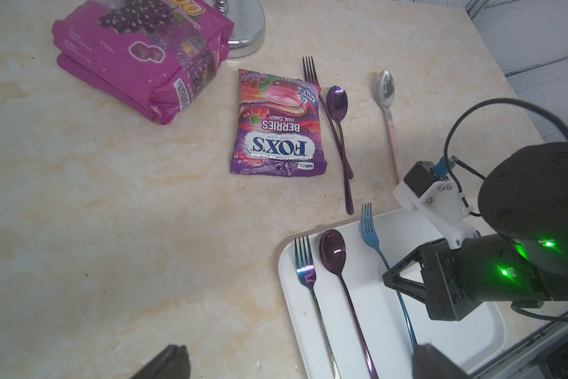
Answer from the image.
[request] Where in the image do you see a spoon, and how far from the camera (in millimetres)?
[reply] (332, 254), 298 mm
[request] Can you see the blue fork?
[reply] Yes
